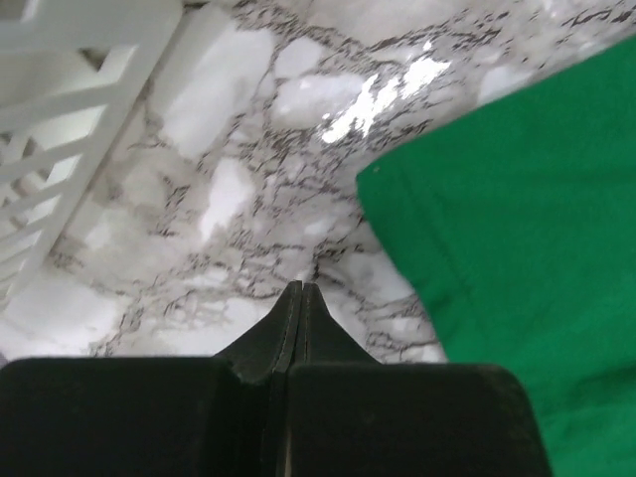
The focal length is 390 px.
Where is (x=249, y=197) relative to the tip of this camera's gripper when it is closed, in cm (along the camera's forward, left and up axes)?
(0.2, 2.1, 3.7)

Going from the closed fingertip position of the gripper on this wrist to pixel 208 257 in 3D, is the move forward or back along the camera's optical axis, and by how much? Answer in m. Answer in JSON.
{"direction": "forward", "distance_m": 0.023}

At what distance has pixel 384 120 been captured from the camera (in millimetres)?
123

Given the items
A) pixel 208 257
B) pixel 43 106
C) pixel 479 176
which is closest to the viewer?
pixel 43 106

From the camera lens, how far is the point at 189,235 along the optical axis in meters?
0.170

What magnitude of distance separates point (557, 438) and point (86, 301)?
23.5cm

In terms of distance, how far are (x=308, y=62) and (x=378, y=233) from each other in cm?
6.1

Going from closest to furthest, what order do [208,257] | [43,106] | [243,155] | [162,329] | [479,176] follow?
[43,106] < [479,176] < [243,155] < [208,257] < [162,329]

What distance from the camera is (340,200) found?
13.9cm

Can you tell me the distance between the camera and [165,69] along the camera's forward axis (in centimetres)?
14.0

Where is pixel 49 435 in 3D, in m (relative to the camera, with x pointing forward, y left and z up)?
(0.030, 0.021, -0.015)

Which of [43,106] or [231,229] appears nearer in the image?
[43,106]

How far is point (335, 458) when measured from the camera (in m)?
0.029

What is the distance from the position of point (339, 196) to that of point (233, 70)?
2.22 inches

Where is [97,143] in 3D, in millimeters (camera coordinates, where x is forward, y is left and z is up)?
(132, 76, 34)

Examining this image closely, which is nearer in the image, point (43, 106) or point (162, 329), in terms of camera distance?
point (43, 106)

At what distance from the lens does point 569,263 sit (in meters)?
0.120

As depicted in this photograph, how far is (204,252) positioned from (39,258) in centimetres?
8.0

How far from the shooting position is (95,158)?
0.460ft

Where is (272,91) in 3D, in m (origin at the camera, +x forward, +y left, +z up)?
(0.131, 0.016, 0.051)

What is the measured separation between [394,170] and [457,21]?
0.147ft

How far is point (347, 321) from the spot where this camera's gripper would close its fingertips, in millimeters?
25

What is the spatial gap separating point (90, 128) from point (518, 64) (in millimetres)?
127

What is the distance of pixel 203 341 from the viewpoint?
0.645 ft

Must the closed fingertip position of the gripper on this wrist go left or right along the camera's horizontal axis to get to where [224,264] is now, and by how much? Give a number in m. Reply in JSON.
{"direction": "left", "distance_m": 0.036}

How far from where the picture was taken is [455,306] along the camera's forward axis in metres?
0.139
